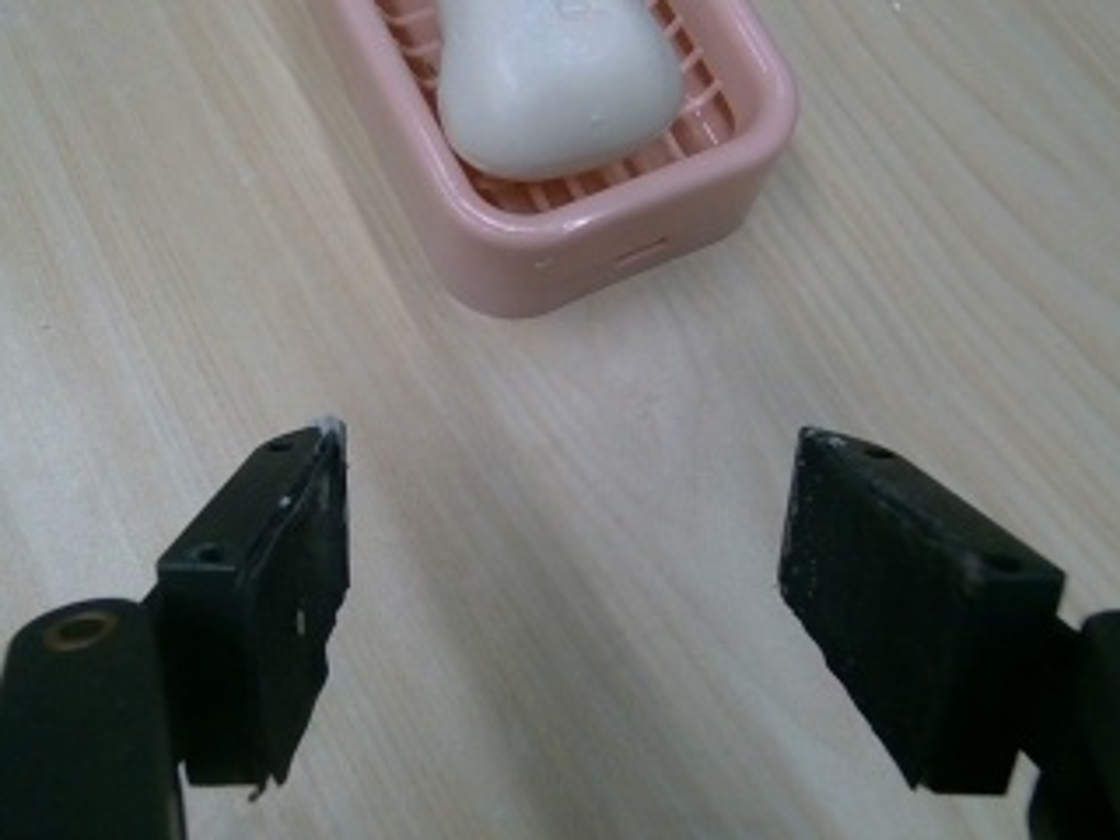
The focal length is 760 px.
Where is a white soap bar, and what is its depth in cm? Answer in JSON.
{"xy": [558, 82], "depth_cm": 15.0}
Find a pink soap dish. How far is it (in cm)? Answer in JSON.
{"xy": [533, 243], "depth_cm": 15.5}
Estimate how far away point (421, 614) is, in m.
0.166
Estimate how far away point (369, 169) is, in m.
0.192
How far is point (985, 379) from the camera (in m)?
0.186
